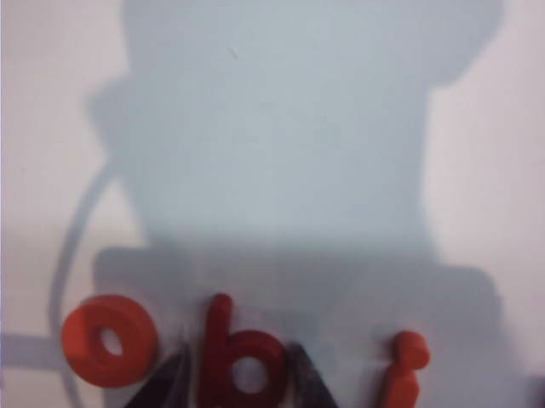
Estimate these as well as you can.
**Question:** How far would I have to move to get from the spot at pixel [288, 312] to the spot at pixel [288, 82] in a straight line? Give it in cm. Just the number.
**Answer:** 5.7

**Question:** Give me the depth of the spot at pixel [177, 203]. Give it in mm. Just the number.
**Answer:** 97

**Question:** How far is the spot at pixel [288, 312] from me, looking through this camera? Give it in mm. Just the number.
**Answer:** 100

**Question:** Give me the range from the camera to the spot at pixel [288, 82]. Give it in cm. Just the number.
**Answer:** 8.8

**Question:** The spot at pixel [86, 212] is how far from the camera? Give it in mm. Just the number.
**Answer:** 100

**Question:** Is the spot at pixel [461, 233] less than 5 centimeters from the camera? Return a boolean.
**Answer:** False

